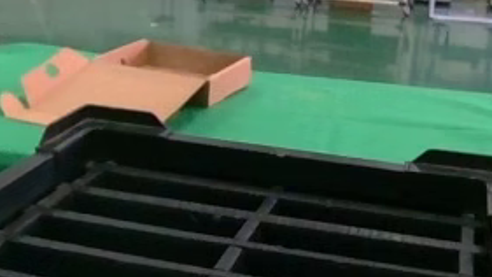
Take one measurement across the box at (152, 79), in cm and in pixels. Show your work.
Actual size: about 41.1 cm
Opposite edges: (22, 84), (248, 77)
Size in the image = sqrt((248 - 22)^2 + (84 - 77)^2) = 226 px
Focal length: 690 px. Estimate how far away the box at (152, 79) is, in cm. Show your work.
Depth = focal length * actual size / size in the image = 690 * 41.1 / 226 = 125.5 cm
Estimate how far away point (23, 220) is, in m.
0.44
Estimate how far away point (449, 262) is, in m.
0.42
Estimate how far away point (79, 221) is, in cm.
44.8
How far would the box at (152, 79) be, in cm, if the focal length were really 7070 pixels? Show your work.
Depth = focal length * actual size / size in the image = 7070 * 41.1 / 226 = 1285.7 cm
